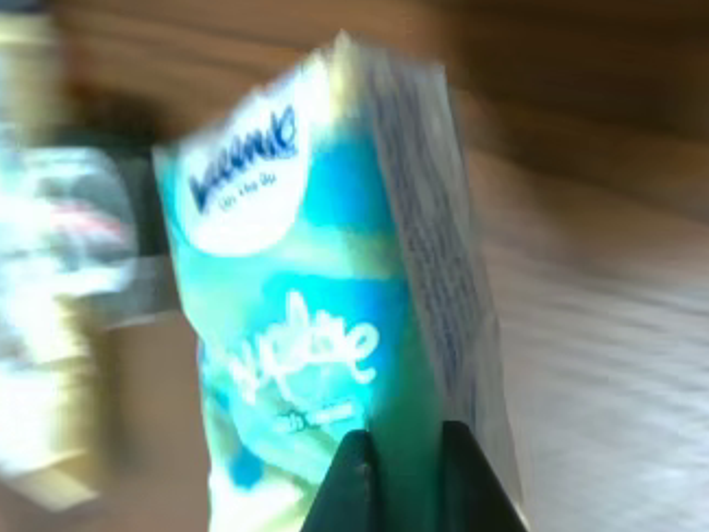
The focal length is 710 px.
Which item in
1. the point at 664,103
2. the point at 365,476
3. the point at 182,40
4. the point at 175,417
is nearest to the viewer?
the point at 365,476

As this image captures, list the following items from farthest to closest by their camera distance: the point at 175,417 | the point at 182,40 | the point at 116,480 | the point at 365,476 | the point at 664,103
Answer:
the point at 116,480
the point at 175,417
the point at 182,40
the point at 664,103
the point at 365,476

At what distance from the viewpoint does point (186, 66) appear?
244 mm

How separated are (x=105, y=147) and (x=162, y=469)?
149 mm

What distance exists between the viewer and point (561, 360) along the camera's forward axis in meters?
0.17

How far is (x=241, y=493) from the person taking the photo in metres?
0.12

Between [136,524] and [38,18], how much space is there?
0.765 ft

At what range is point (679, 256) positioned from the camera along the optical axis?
14.2cm

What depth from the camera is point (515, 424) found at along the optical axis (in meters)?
0.18

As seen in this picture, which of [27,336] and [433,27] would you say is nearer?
[433,27]

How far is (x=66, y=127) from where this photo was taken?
291mm

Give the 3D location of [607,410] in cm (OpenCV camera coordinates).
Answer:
(5.8, 3.3, 16.2)

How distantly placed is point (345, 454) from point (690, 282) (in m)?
0.09

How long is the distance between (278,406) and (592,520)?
0.10m

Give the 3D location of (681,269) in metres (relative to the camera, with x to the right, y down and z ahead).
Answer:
(0.067, 0.001, 0.142)

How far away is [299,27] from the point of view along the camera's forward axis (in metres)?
0.20

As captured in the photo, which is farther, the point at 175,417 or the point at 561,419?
the point at 175,417

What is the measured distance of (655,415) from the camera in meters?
0.15

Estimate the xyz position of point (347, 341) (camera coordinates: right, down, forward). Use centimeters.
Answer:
(-0.1, 1.0, 9.2)

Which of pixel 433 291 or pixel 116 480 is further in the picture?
pixel 116 480

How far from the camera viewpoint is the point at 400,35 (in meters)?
0.18

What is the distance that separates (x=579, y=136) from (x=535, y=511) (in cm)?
9.7

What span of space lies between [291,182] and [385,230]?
0.049ft
